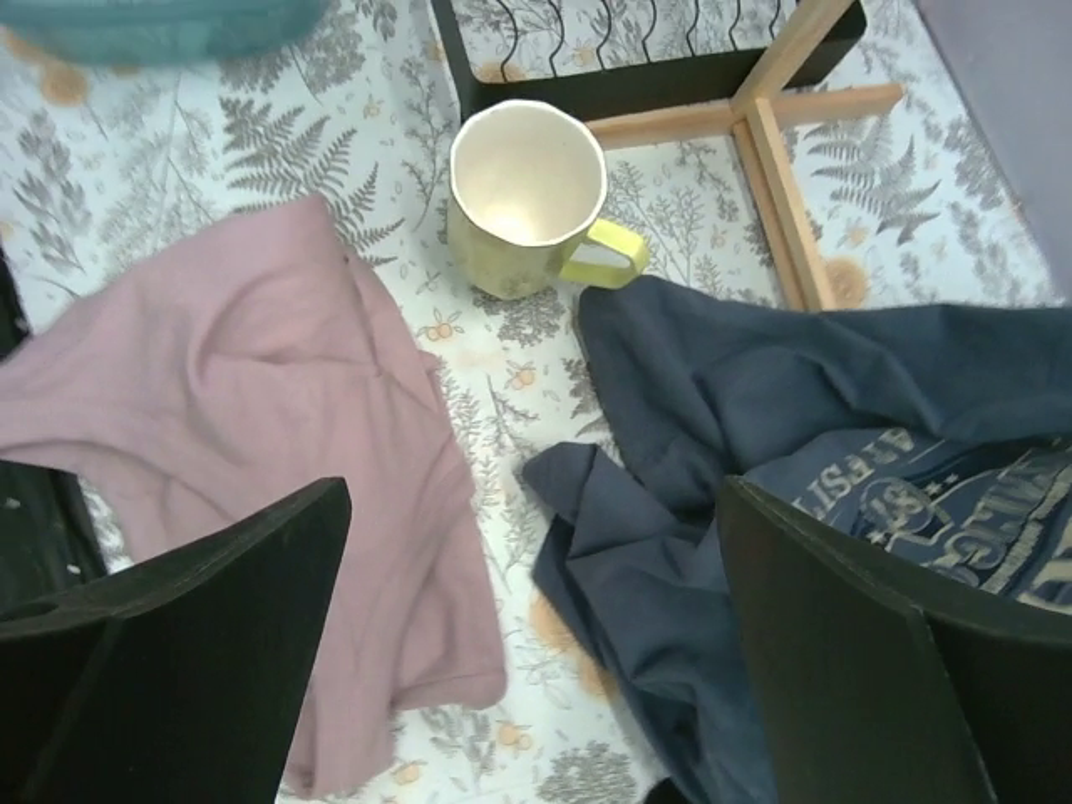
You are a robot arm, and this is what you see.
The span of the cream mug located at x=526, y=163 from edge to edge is 0.083 m.
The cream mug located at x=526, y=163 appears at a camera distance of 0.357 m.
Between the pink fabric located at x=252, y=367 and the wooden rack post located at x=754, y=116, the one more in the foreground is the pink fabric.
